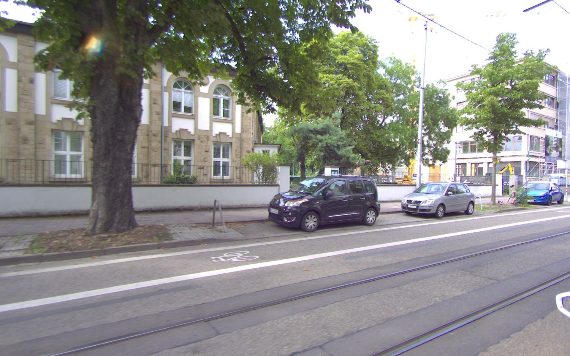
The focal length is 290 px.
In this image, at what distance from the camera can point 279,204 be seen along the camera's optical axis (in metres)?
8.66

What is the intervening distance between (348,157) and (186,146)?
37.5ft

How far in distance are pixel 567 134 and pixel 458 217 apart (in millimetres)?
64157

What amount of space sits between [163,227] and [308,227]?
4.01 metres

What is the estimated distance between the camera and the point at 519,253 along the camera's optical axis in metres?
5.84

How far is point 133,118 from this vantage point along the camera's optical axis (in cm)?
690

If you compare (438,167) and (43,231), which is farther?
(438,167)

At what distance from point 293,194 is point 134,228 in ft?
14.1

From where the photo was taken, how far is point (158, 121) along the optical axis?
16.6 m

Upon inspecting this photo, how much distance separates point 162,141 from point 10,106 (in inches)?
259

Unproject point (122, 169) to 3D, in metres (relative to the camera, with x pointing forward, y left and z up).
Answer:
(6.82, 3.85, 0.23)

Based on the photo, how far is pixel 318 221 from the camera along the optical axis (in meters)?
8.96

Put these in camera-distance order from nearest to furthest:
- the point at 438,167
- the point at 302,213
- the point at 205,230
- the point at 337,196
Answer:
the point at 205,230
the point at 302,213
the point at 337,196
the point at 438,167

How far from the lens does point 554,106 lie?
54790 mm

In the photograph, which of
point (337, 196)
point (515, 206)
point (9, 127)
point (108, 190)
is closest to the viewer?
point (108, 190)

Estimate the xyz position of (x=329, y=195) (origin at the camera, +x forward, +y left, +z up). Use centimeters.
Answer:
(899, -131, -47)

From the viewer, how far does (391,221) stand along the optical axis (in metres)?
10.4

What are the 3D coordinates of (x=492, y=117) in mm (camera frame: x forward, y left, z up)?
(15425, -10851, 3194)

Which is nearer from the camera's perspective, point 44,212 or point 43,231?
point 43,231

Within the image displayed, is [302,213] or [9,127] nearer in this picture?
[302,213]

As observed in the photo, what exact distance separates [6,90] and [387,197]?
19856mm

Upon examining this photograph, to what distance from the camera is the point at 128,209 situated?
7061mm

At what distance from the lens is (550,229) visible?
8490mm
